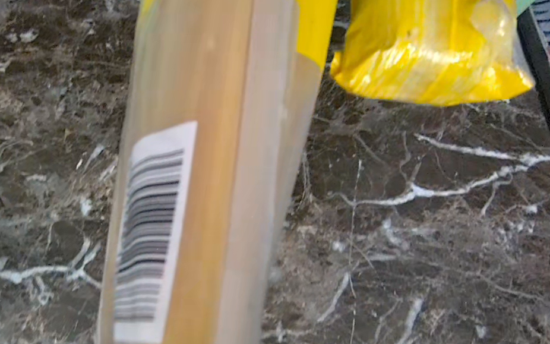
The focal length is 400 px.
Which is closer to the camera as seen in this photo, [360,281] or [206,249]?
[206,249]

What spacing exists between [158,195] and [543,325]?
0.36m

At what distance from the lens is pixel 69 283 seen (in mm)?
265

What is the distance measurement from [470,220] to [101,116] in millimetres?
306

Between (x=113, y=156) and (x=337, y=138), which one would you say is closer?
(x=113, y=156)

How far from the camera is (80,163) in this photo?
29.8 cm

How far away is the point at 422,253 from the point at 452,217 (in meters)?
0.04

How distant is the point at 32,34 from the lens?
328 mm

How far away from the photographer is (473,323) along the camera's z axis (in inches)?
12.92

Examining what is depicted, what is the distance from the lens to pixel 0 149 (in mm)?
286

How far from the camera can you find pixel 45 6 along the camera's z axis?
34.1 cm

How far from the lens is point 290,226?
12.66 inches

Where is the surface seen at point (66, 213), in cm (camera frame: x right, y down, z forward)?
(-16.1, 3.0, 28.1)

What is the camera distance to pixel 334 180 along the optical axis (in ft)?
1.13

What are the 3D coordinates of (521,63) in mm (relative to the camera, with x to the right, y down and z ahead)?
(107, -45, 217)

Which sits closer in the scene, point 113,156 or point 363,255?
point 113,156

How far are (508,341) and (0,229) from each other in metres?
0.38

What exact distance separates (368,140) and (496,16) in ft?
0.53

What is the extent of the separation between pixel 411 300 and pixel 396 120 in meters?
0.14

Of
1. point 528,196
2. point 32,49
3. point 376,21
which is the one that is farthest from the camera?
point 528,196

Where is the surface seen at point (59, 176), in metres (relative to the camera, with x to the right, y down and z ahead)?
(-0.172, 0.004, 0.290)

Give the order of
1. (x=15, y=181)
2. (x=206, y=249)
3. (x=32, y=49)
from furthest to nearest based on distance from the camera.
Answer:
(x=32, y=49) → (x=15, y=181) → (x=206, y=249)

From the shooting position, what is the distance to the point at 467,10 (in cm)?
20.8
